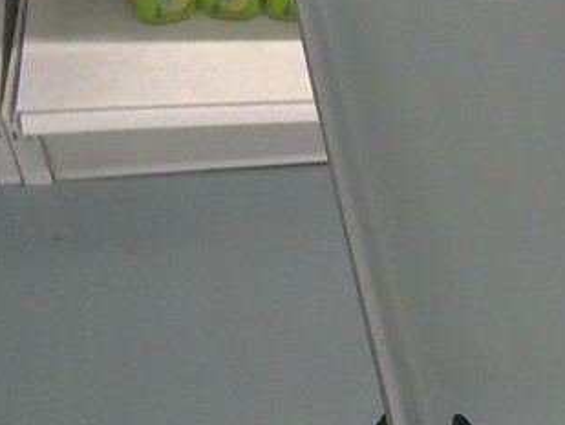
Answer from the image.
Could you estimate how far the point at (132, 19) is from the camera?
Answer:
roughly 1213 mm
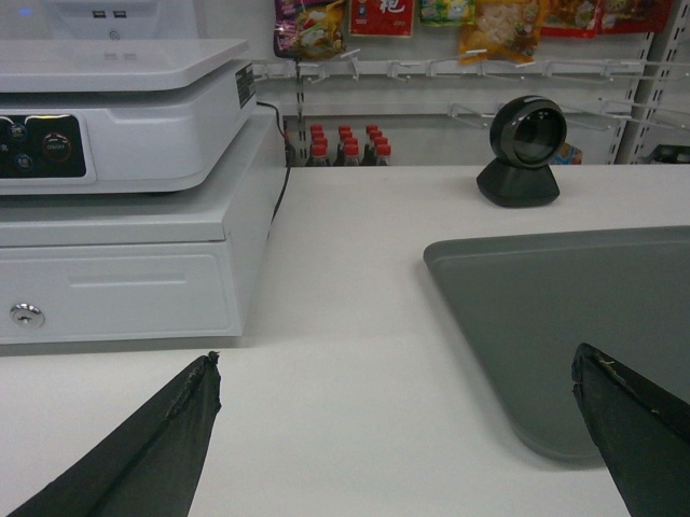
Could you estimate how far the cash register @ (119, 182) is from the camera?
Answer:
roughly 270 mm
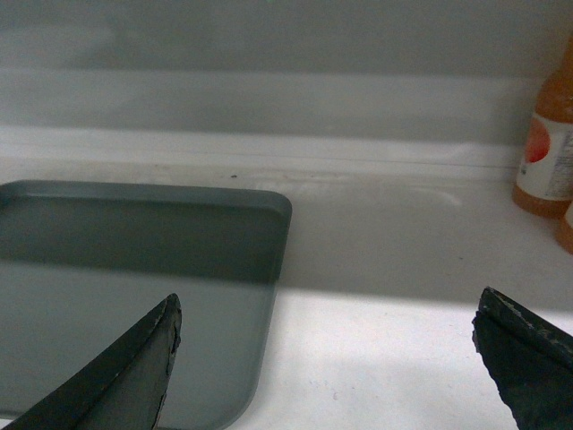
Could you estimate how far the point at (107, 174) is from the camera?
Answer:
roughly 475 mm
